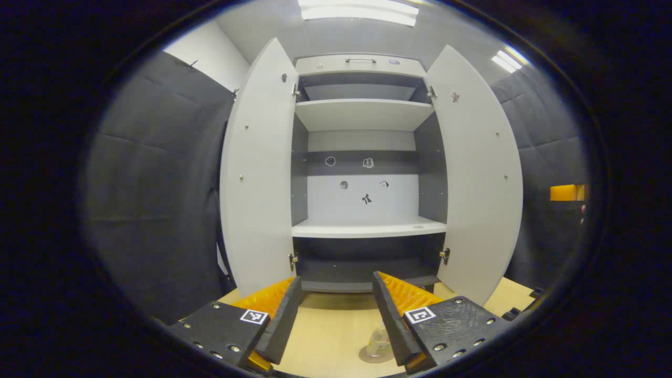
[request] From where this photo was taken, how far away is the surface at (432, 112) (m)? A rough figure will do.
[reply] ~0.49 metres
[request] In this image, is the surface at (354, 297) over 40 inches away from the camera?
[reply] no
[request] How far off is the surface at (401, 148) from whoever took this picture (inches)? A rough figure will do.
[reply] ~29 inches
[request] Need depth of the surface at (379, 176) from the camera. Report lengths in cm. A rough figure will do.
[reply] ~74 centimetres
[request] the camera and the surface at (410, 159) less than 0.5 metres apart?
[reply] no
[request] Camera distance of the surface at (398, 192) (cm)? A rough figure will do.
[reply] ~74 centimetres
